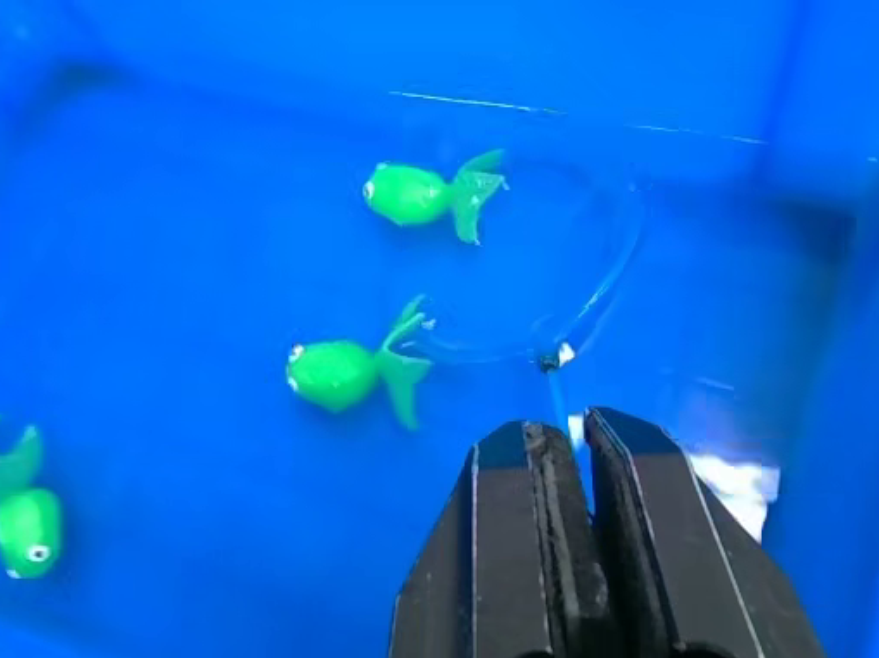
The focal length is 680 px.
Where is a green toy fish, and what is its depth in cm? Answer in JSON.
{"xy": [411, 196], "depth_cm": 19.1}
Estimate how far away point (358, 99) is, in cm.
20.9
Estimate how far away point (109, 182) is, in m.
0.234
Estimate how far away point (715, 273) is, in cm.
17.9
